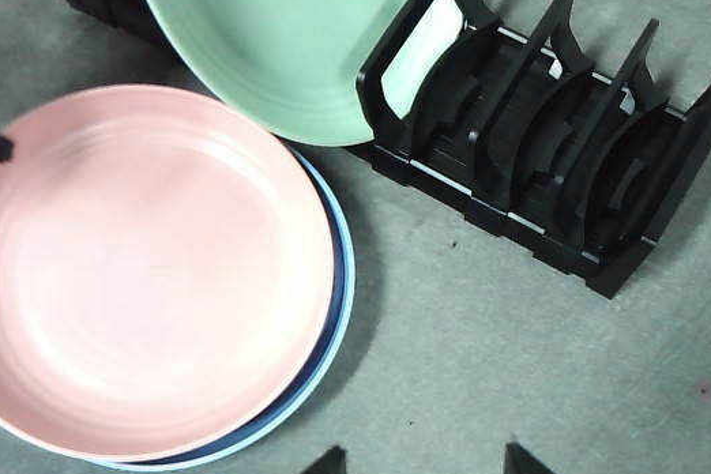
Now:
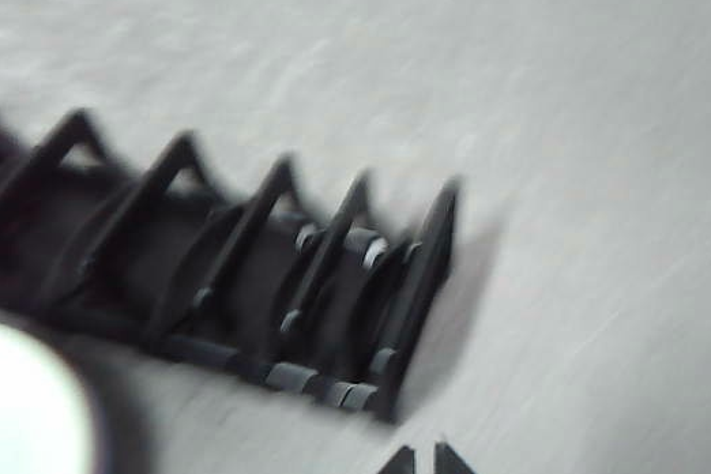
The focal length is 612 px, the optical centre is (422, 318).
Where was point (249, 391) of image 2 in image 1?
[471, 230]
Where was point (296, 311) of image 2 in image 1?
[560, 177]
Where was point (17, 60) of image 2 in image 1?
out of view
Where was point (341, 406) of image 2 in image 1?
[558, 267]
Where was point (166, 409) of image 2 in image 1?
[396, 230]
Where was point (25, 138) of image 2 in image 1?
out of view
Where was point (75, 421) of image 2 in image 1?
[322, 227]
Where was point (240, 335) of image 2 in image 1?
[484, 179]
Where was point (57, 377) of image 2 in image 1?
[309, 182]
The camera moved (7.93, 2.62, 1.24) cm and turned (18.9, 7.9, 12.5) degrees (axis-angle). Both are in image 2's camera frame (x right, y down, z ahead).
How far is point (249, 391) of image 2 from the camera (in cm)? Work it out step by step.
In image 1: (471, 230)
Lens distortion: small
With the camera's turn undone = (471, 230) rotated by (-18.9, -7.9, -12.5) degrees = (388, 433)
Parallax in x = 388 − 249 = 139 px
Pixels from centre = 388 − 422 = -34 px
Depth = (focal length × move right − pixels from centre × move ahead) ÷ parallax = (612 × 7.93 − (-34) × 1.24) ÷ 139 = (4853.16 − (-42.16)) ÷ 139 = 4895.32 ÷ 139 = 35.2 cm
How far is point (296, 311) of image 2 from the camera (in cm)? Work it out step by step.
In image 1: (560, 177)
Lens distortion: small
With the camera's turn undone = (560, 177) rotated by (-18.9, -7.9, -12.5) degrees = (460, 365)
Parallax in x = 460 − 296 = 164 px
Pixels from centre = 460 − 422 = 38 px
Depth = (focal length × move right − pixels from centre × move ahead) ÷ parallax = (612 × 7.93 − 38 × 1.24) ÷ 164 = (4853.16 − 47.12) ÷ 164 = 4806.04 ÷ 164 = 29.3 cm
